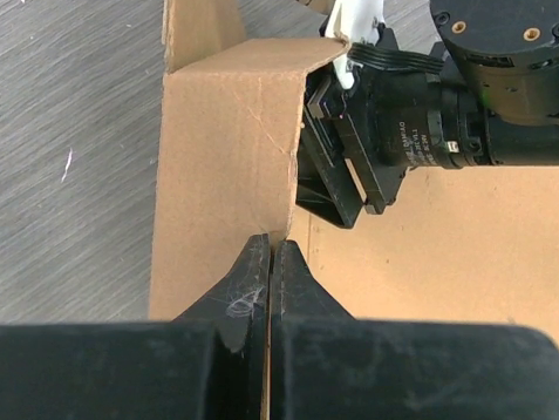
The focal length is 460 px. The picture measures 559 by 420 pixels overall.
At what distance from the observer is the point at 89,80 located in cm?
33.1

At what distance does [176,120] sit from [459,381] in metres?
0.137

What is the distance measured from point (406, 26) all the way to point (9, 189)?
32.7cm

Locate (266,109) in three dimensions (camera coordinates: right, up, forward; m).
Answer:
(-0.004, 0.032, 0.144)

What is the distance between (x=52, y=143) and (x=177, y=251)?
0.743 feet

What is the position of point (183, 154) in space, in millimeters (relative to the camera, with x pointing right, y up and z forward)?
(-32, 19, 155)

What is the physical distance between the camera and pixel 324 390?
1.32 inches

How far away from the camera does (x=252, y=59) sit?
0.173 meters

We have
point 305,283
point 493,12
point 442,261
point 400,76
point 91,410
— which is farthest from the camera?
point 442,261

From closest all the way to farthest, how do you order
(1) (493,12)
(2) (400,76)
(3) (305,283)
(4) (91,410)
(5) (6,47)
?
1. (4) (91,410)
2. (3) (305,283)
3. (1) (493,12)
4. (2) (400,76)
5. (5) (6,47)

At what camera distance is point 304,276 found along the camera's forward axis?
108 millimetres

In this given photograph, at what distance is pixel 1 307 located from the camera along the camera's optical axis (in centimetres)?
33.8

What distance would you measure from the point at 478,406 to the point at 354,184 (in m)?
0.244

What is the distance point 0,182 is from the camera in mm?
329

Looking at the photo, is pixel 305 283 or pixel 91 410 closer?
pixel 91 410

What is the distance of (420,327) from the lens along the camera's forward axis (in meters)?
0.036

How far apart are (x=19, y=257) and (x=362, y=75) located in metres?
0.277

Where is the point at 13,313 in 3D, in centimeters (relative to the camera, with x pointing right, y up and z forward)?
(-19.8, -7.7, 34.0)

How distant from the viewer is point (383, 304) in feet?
1.238

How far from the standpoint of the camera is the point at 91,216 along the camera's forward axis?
13.43 inches

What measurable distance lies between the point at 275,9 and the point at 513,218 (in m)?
0.255

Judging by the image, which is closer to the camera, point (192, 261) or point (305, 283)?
point (305, 283)

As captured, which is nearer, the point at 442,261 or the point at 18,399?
the point at 18,399
